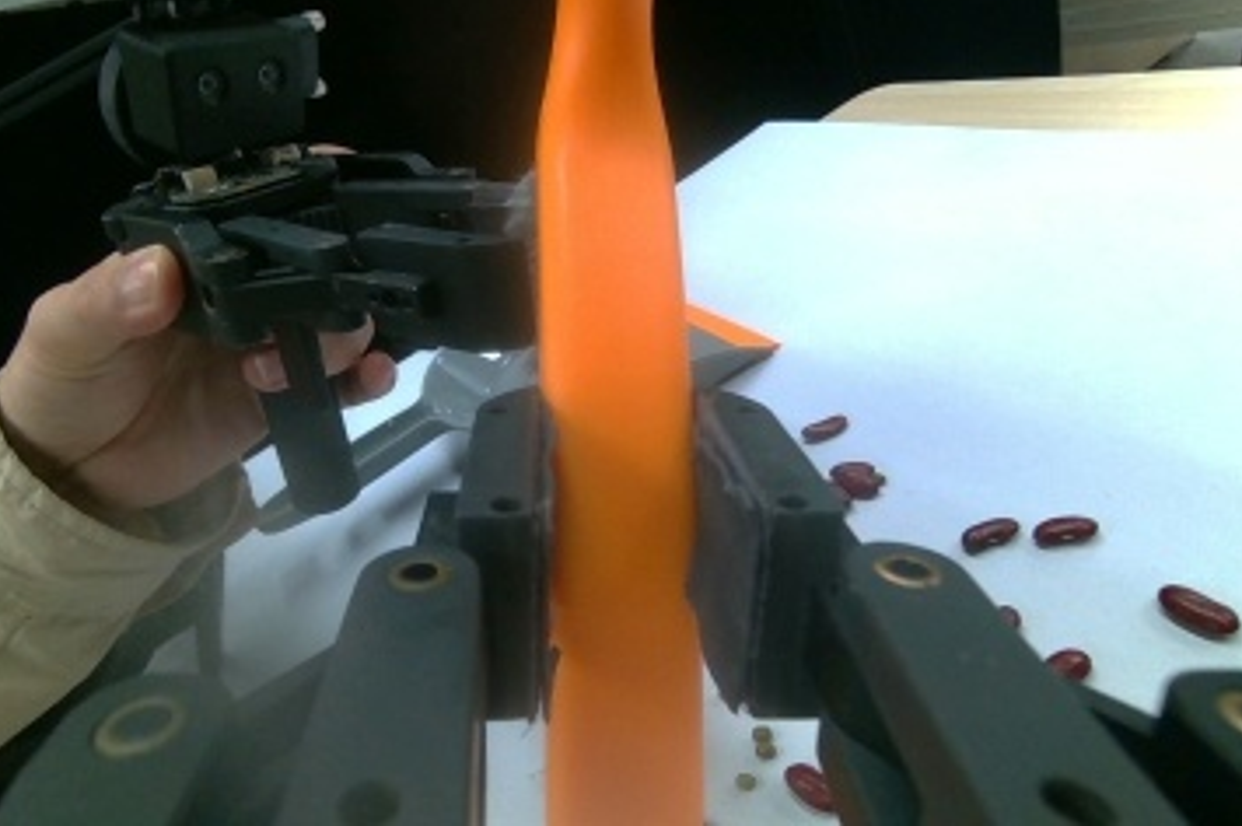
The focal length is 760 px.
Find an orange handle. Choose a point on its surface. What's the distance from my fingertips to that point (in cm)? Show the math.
Where the fingertips would meet: pixel (608, 449), depth: about 11.2 cm
Orange handle: pixel (614, 344), depth: about 9.1 cm
Ahead = object depth - fingertip depth = 9.1 - 11.2 = -2.1 cm
Right of the fingertips: about -0.1 cm
Down from the fingertips: about -1.4 cm
Straight-line distance = sqrt(ahead^2 + right^2 + down^2) = sqrt((-2.1)^2 + (-0.1)^2 + (-1.4)^2) = 2.5 cm
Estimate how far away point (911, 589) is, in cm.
6.6
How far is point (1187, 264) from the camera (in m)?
0.274
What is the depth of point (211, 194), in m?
0.201
